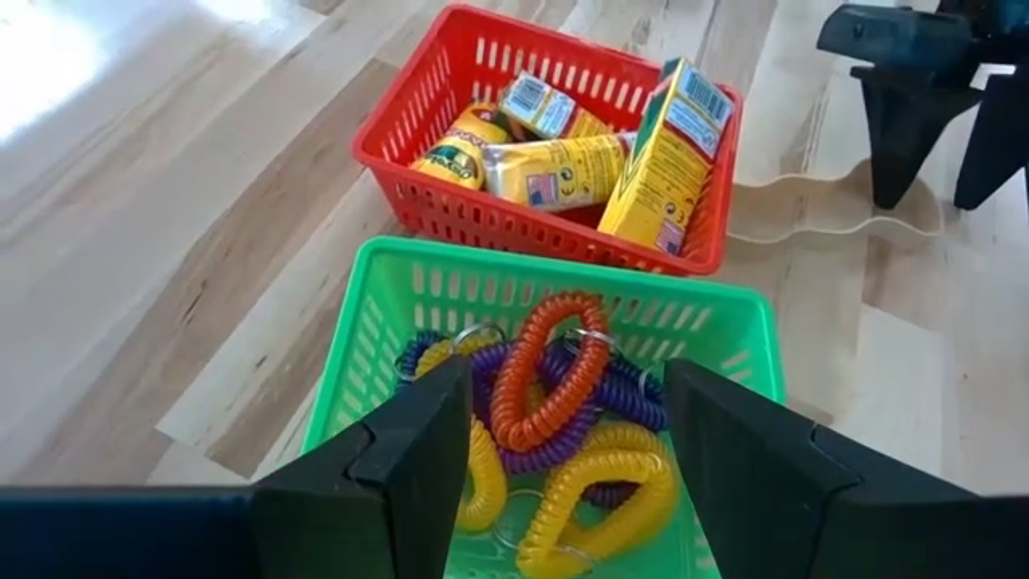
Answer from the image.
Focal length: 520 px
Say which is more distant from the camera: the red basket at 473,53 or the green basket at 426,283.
The red basket
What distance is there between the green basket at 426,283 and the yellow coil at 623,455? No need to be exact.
4 in
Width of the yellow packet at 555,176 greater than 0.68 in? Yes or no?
Yes
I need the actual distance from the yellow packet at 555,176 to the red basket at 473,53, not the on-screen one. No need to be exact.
4 in
